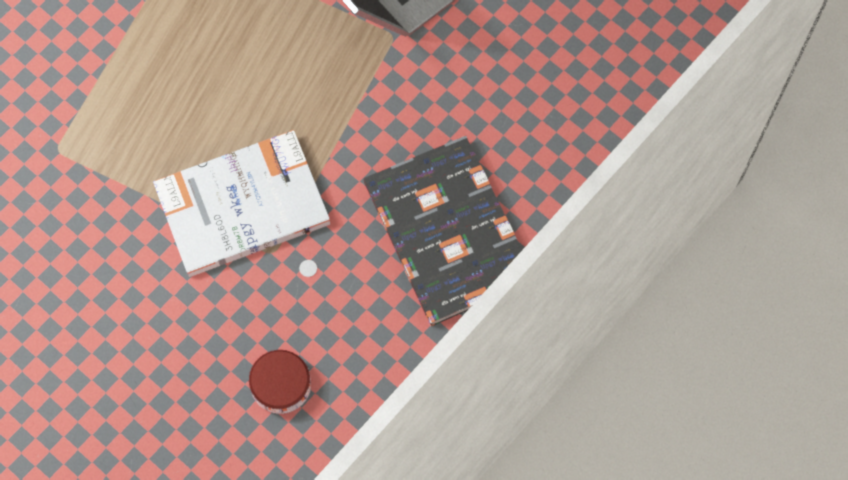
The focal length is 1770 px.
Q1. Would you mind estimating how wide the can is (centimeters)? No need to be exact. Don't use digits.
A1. eight centimetres

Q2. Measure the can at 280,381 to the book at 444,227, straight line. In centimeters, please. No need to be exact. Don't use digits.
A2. thirty-two centimetres

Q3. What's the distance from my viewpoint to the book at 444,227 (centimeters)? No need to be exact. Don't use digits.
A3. two hundred fifty-three centimetres

